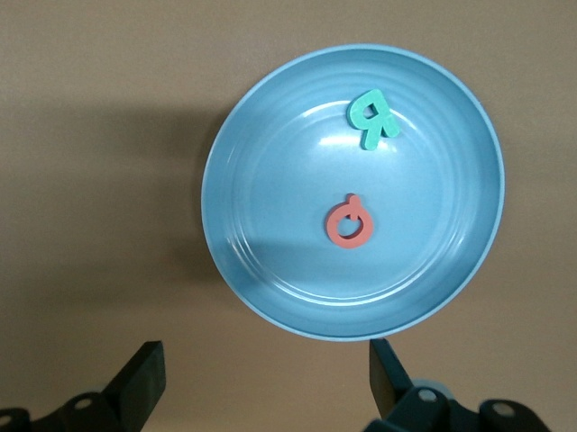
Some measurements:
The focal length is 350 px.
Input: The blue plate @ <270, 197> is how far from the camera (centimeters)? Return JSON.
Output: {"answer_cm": 24.0}
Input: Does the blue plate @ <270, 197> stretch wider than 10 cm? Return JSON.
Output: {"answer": true}
